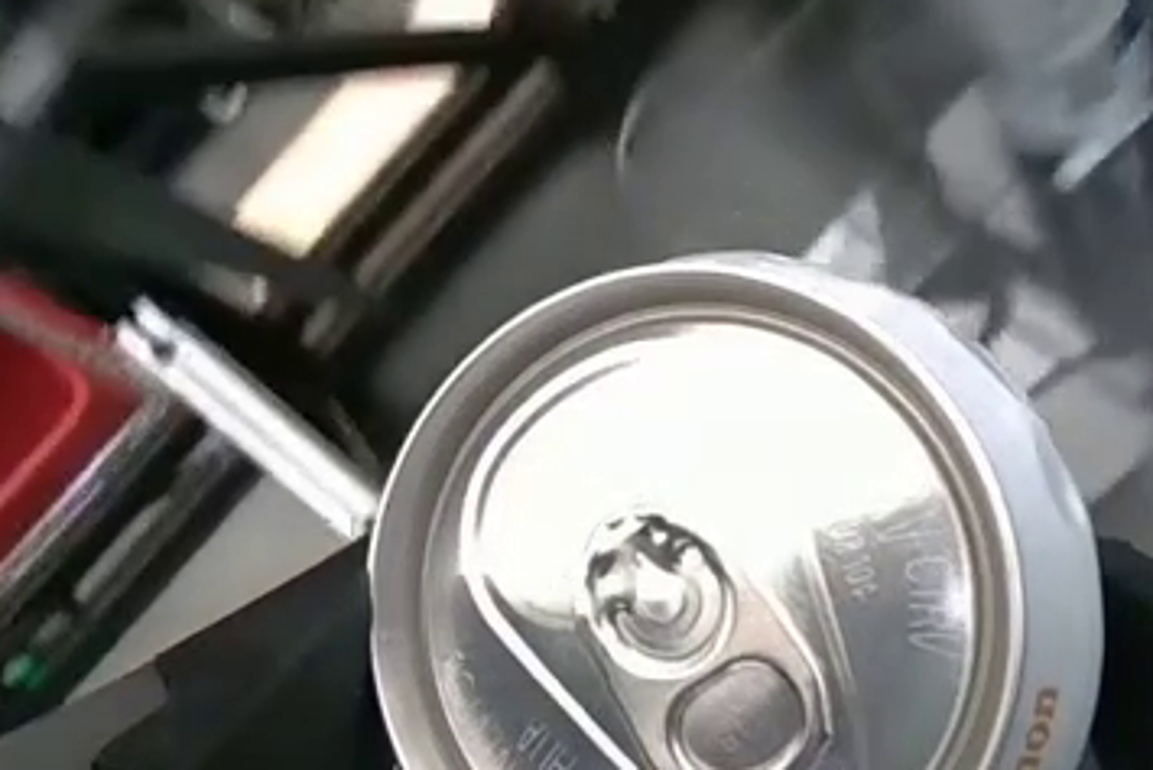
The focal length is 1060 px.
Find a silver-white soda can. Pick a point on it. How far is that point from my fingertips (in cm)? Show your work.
Where the fingertips would meet: at (741, 565), depth ≈ 10.9 cm
Silver-white soda can: at (735, 563), depth ≈ 8.3 cm
Ahead = object depth - fingertip depth = 8.3 - 10.9 = -2.6 cm
Right of the fingertips ≈ -0.3 cm
Down from the fingertips ≈ -0.5 cm
Distance = √(ahead² + right² + down²) = √((-2.6)² + (-0.3)² + (-0.5)²) = 2.7 cm
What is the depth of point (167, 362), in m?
0.45
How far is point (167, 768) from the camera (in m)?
0.06
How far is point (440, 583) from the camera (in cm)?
9.0
